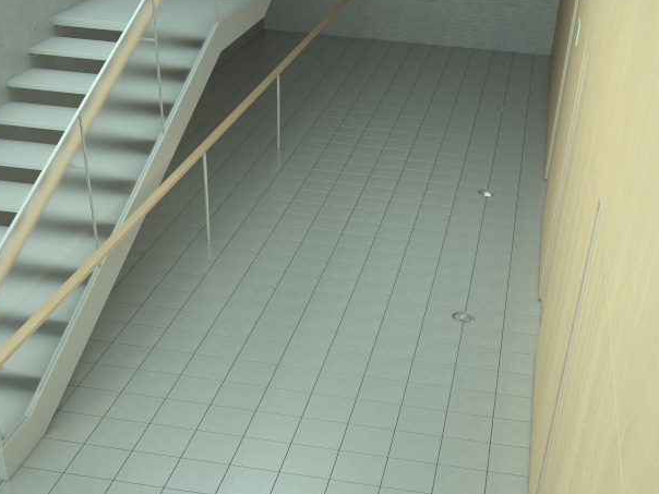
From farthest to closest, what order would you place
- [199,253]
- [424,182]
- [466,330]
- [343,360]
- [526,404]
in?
[424,182] → [199,253] → [466,330] → [343,360] → [526,404]

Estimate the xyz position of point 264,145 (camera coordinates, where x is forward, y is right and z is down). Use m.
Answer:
(11.49, -0.75, -1.10)

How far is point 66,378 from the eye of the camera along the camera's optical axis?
20.6 feet

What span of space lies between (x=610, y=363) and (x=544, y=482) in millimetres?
2093

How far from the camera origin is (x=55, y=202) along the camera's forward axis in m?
6.10

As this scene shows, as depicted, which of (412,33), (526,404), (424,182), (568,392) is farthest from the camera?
(412,33)

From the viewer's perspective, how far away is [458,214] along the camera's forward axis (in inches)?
385

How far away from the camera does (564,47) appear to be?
10970mm

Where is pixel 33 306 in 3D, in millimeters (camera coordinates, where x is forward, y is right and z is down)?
(5843, -1813, 372)

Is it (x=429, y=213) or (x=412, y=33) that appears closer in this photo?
(x=429, y=213)

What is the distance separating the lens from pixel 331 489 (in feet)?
18.2

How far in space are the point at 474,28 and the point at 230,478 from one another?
12.0 metres

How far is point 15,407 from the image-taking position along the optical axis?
5648mm

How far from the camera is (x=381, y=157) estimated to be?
37.0 feet

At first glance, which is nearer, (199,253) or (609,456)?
(609,456)

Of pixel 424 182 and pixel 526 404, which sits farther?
pixel 424 182

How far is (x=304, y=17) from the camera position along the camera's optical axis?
54.8 ft

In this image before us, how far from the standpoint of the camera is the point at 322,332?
7.41 metres

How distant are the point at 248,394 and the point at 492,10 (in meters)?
11.0

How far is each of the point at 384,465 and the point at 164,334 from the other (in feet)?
7.59

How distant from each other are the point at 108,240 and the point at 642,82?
416cm

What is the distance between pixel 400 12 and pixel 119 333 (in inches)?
410

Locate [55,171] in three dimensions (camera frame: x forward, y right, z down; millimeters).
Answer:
(6093, -1684, -427)
